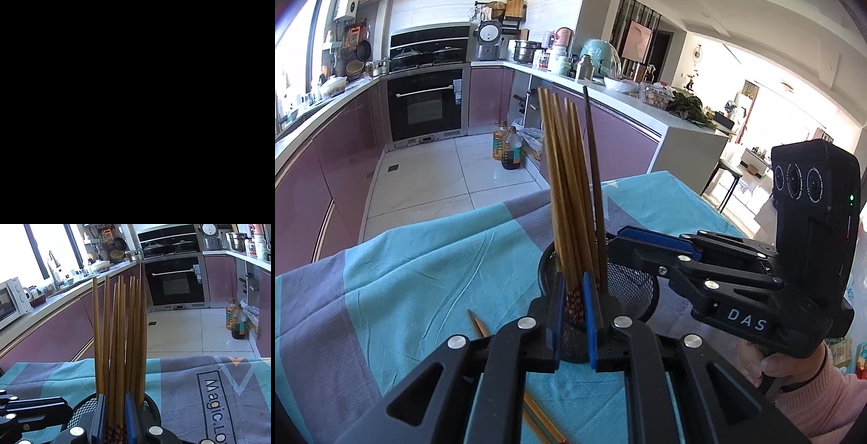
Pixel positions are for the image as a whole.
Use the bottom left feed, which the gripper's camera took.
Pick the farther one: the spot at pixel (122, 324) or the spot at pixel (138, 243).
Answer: It would be the spot at pixel (138, 243).
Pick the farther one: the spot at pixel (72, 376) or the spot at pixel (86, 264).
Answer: It would be the spot at pixel (86, 264).
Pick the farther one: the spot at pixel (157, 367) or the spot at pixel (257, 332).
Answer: It would be the spot at pixel (257, 332).
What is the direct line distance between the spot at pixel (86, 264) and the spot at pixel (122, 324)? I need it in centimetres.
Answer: I'd say 238.8 cm.
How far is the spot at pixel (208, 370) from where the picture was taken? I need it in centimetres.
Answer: Maybe 26.7 cm.
